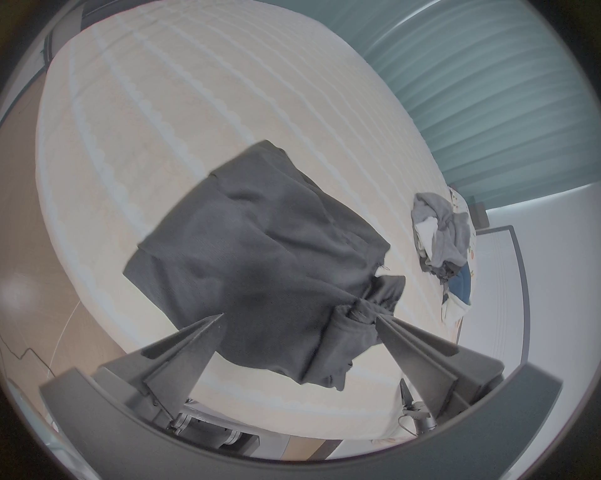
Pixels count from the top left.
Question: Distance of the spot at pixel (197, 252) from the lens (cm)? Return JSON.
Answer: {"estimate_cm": 11.5}

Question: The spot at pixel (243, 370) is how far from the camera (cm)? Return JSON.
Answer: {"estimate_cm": 13.0}

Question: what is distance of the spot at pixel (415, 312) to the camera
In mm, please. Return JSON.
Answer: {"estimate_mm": 327}

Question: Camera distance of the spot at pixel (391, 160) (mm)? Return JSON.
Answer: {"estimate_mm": 369}

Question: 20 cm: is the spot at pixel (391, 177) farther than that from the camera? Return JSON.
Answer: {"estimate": true}

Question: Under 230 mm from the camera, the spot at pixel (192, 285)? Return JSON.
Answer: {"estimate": true}

